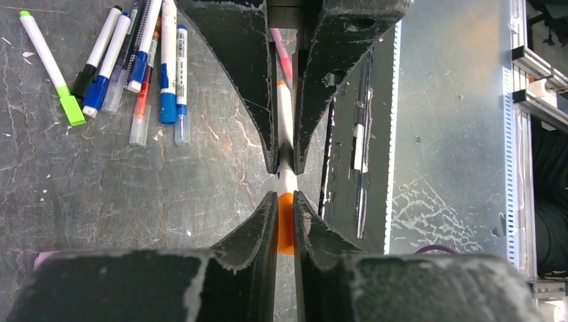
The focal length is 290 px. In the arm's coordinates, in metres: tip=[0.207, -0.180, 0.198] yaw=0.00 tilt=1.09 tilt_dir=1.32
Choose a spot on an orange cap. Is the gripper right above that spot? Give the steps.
Orange cap: at (286, 229)
Going straight down, the gripper lands at: (211, 203)
Offset right in the image ≈ 0.000 m
Offset up in the image ≈ -0.015 m
Image right, in the arm's axes = (cos(yaw), sin(yaw)) = (cos(0.00), sin(0.00)) = (1.000, 0.000)
Image up, in the arm's axes = (-sin(yaw), cos(yaw)) = (0.000, 1.000)
Move = offset right × image right + offset up × image up = 0.000 × (1.000, 0.000) + (-0.015) × (0.000, 1.000) = (0.000, -0.015) m
Target = tip + move = (0.207, -0.180) + (0.000, -0.015) = (0.207, -0.195) m
Distance to move = √(0.000² + (-0.015)²) = 0.015 m
Lined up (within 0.02 m)? 0.015 < 0.02, so yes
